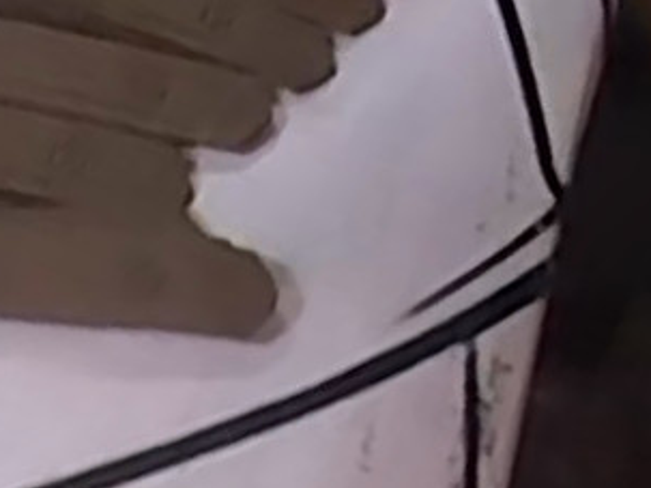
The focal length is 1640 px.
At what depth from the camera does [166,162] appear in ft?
1.722

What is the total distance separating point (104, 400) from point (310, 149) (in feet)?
0.359

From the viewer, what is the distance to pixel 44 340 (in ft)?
1.631

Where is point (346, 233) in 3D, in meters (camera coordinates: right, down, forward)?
(0.007, -0.003, 0.525)

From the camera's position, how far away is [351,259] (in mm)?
521

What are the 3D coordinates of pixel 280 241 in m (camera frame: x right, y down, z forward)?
(-0.014, -0.001, 0.518)

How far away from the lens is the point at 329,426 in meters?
0.490

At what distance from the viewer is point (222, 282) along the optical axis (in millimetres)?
501

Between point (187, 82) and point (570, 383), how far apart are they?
242 mm

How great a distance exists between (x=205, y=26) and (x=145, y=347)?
11.4 centimetres

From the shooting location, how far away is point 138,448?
484 mm

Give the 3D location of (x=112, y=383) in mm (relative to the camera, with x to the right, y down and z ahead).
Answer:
(-64, 42, 493)

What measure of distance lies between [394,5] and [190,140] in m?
0.091

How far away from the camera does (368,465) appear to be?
0.485 m

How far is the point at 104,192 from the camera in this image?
0.512m

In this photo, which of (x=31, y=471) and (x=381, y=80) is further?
(x=381, y=80)

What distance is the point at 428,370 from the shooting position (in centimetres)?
50.0

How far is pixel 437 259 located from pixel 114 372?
0.357 feet

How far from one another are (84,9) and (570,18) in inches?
6.82

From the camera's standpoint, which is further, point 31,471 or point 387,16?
point 387,16
